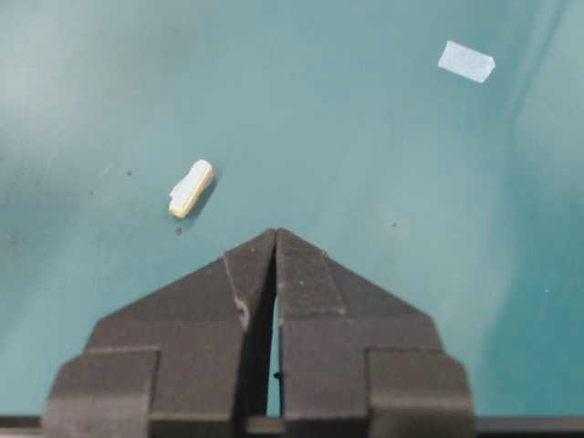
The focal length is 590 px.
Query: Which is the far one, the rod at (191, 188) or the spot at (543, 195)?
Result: The spot at (543, 195)
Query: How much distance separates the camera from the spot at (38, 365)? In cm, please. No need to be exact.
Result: 19 centimeters
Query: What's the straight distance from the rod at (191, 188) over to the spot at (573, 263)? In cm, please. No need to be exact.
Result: 16 centimeters
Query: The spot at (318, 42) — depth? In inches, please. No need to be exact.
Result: 11 inches
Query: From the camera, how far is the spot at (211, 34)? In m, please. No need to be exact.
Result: 0.26 meters
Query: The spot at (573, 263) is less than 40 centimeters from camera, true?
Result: Yes
